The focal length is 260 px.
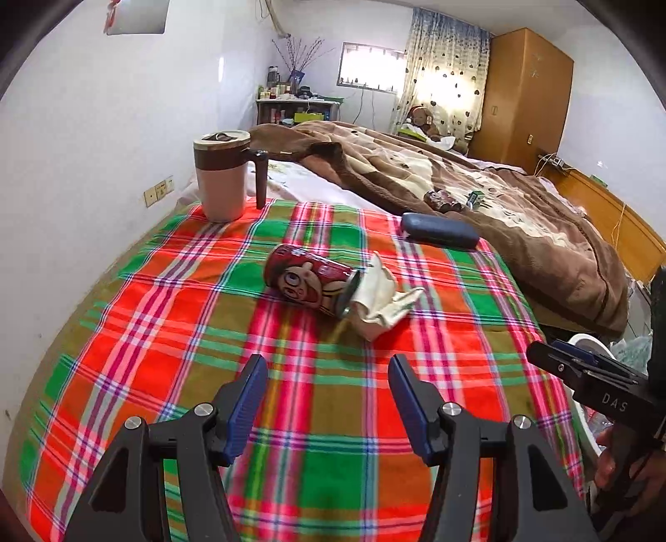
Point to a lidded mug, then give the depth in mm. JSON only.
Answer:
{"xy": [224, 175], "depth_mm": 309}

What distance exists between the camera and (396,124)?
204.8 centimetres

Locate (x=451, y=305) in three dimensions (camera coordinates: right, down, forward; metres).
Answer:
(0.142, 0.015, 0.277)

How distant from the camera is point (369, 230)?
1.254 ft

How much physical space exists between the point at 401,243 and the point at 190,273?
291 millimetres

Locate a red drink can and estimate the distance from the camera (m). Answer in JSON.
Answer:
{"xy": [310, 284], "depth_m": 0.224}

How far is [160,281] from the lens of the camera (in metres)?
0.25

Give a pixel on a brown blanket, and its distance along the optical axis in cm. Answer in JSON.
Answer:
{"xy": [499, 199], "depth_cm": 93.4}

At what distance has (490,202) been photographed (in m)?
0.85

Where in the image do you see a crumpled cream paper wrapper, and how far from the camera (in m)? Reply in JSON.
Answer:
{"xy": [385, 302], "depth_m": 0.241}

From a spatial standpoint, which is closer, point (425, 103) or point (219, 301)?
point (219, 301)

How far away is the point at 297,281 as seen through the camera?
228 mm

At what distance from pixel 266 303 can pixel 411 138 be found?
7.725ft

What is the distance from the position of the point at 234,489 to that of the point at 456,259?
39.0 centimetres

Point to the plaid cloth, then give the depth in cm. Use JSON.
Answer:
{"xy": [166, 333], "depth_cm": 20.6}

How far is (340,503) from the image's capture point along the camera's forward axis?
5.00 inches

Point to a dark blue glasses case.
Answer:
(438, 230)

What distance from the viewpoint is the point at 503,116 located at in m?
1.38

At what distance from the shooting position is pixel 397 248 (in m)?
0.35

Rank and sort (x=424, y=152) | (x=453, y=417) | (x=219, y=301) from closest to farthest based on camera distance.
1. (x=453, y=417)
2. (x=219, y=301)
3. (x=424, y=152)

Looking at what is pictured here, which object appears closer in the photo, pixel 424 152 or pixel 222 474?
pixel 222 474

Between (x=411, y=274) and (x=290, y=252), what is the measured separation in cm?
15.9

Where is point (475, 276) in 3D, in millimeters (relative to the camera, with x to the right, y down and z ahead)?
(209, -23, 327)
